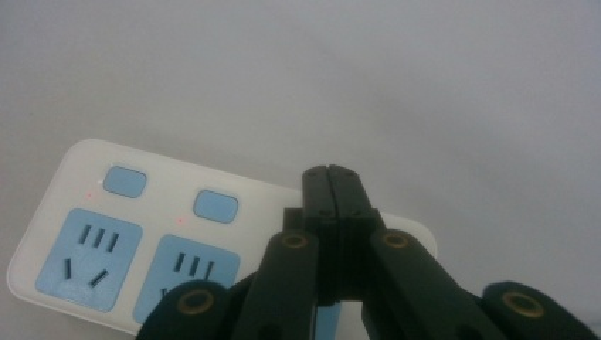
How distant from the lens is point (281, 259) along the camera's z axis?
6.5cm

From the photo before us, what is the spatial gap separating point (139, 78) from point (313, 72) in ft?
0.339

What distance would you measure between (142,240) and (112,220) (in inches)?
0.62

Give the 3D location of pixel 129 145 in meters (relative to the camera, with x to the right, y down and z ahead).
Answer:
(-0.094, -0.014, 0.170)

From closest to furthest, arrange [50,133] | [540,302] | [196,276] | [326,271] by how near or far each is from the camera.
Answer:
[540,302]
[326,271]
[196,276]
[50,133]

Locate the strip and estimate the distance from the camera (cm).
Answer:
(133,234), 12.6 cm

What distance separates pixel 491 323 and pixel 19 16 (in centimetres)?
28.2

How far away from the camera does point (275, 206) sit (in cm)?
12.9

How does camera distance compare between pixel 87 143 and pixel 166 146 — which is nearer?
pixel 87 143

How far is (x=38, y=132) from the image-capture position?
6.78 inches

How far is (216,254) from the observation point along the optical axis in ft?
0.404

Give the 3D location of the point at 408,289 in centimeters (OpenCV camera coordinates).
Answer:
(2.0, 2.2, 5.6)

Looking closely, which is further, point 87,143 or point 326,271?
point 87,143

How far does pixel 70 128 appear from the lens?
17.3cm

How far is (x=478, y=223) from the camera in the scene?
157mm

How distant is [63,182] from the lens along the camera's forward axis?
0.133 metres

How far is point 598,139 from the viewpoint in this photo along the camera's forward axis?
0.168 meters

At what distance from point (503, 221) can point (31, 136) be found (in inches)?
10.19
